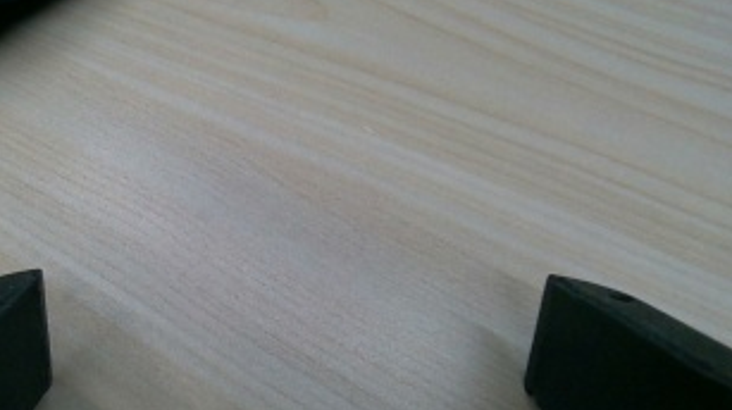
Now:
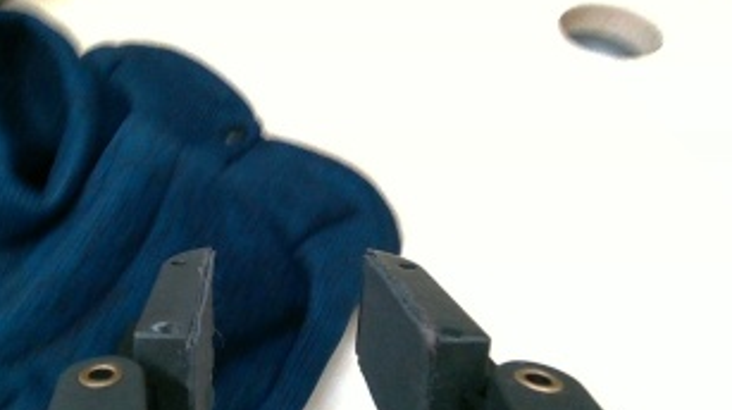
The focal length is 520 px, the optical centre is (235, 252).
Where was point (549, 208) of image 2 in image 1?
out of view
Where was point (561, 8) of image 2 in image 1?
out of view
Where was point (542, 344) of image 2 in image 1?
out of view
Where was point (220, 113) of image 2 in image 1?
out of view
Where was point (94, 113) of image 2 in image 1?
out of view
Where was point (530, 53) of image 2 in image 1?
out of view
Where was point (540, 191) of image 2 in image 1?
out of view
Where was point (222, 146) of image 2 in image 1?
out of view
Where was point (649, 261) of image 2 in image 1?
out of view
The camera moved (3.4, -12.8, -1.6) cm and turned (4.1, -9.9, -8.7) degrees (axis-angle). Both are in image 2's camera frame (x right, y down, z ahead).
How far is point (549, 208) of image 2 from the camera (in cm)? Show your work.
In image 1: out of view, so can't triangulate
Estimated depth ≈ 21.1 cm
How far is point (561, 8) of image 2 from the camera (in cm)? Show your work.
In image 1: out of view, so can't triangulate
Estimated depth ≈ 28.0 cm
